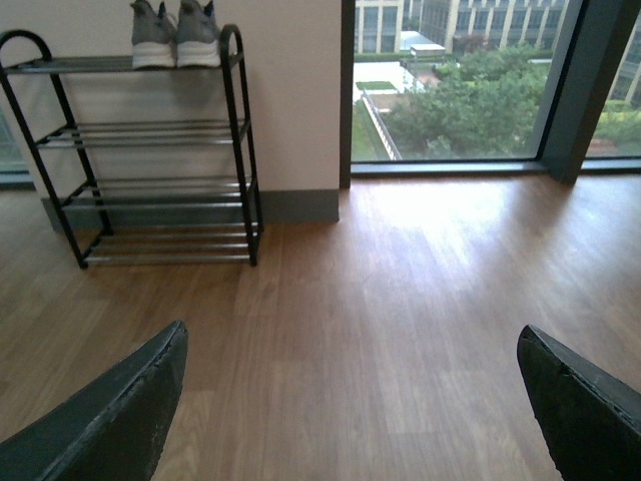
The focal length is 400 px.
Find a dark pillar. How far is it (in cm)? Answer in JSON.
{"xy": [587, 80], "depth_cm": 128.9}
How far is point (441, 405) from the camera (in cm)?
68.2
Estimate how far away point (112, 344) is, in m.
0.81
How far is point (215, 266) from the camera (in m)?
1.03
